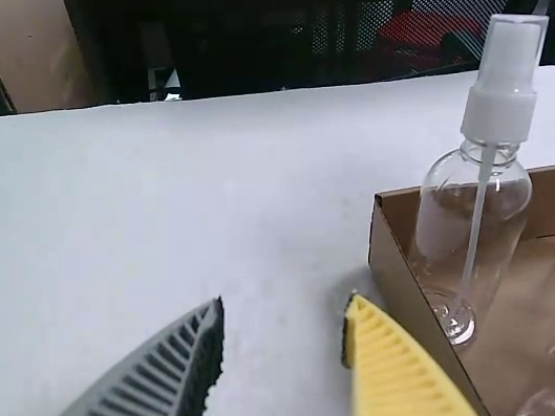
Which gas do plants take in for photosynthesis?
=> carbon dioxide
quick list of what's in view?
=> spray bottle, cardboard box, white table, two gripper fingers
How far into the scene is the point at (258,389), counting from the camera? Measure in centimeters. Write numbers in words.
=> twenty-three centimetres
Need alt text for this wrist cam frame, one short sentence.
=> A gripper with one grey and one yellow finger faces a white tabletop, with a clear spray bottle in a cardboard box at right.
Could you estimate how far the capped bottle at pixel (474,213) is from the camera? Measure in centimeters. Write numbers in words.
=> nineteen centimetres
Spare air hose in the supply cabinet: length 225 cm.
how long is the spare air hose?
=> The spare air hose is 225 cm long.
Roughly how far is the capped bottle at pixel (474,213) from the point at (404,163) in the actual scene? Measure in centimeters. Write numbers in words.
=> nineteen centimetres
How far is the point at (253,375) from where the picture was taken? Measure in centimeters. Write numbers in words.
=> twenty-four centimetres
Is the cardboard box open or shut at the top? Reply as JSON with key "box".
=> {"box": "open"}
